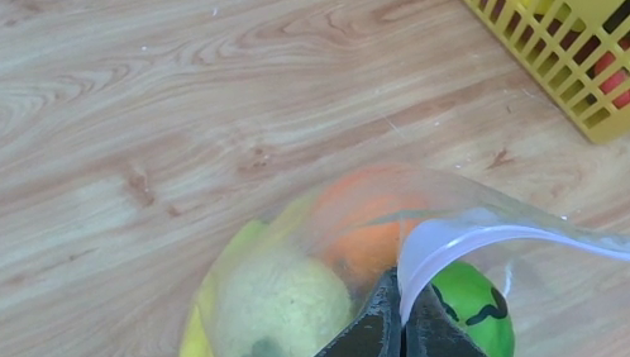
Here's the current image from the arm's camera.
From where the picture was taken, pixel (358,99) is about 45.6 centimeters away.
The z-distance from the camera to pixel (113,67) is 47.0 centimeters.
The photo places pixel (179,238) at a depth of 42.5 centimeters.
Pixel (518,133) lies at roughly 44.3 centimeters from the camera.
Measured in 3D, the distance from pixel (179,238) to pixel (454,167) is 21.9 centimeters.
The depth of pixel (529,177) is 43.1 centimeters.
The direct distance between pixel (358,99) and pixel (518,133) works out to 13.6 centimeters.
